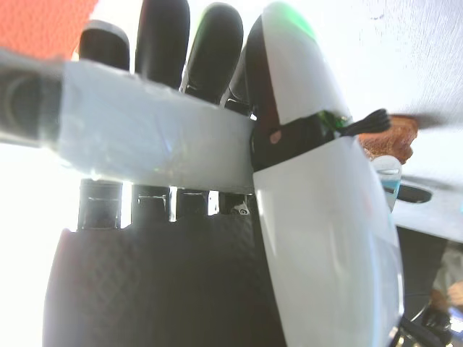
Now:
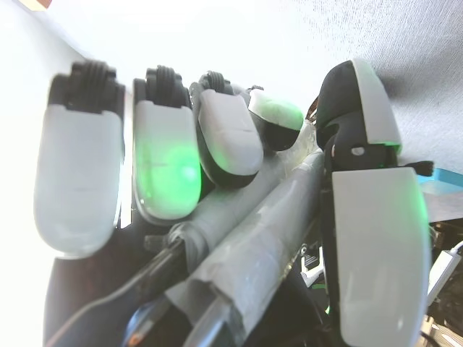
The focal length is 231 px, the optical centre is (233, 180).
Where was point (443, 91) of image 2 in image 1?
out of view
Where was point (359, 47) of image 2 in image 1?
[387, 97]
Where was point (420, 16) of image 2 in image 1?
[445, 74]
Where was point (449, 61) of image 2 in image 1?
out of view
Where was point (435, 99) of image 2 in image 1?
out of view
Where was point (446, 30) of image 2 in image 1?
out of view
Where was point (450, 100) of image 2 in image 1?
out of view
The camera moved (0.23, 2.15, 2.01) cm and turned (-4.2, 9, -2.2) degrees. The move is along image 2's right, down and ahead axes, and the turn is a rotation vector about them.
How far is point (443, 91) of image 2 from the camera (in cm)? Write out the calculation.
In image 1: out of view, so can't triangulate
Depth ≈ 15.3 cm
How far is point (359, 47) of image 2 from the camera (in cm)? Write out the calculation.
In image 1: (387, 97)
Lens distortion: too large to triangulate
Depth ≈ 14.6 cm
